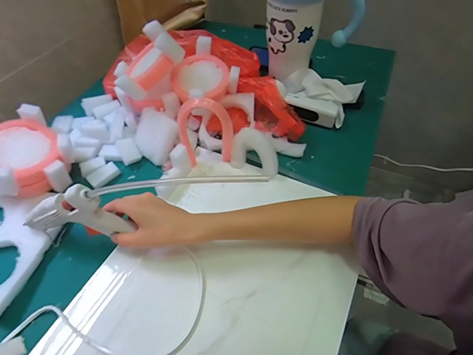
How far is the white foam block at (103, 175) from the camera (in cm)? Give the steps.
Edges: (90, 184), (117, 166)
Real span ≈ 5.2 cm
Span in the image = √((117 − 90)² + (184 − 166)²) = 32 px
Focal length ≈ 310 px
Distance = focal length × real span ÷ span in the image = 310 × 5.2 ÷ 32 = 50.4 cm
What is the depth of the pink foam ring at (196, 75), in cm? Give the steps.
Edges: (171, 78), (229, 78)
Real span ≈ 9.9 cm
Span in the image = 229 − 171 = 58 px
Distance = focal length × real span ÷ span in the image = 310 × 9.9 ÷ 58 = 52.9 cm
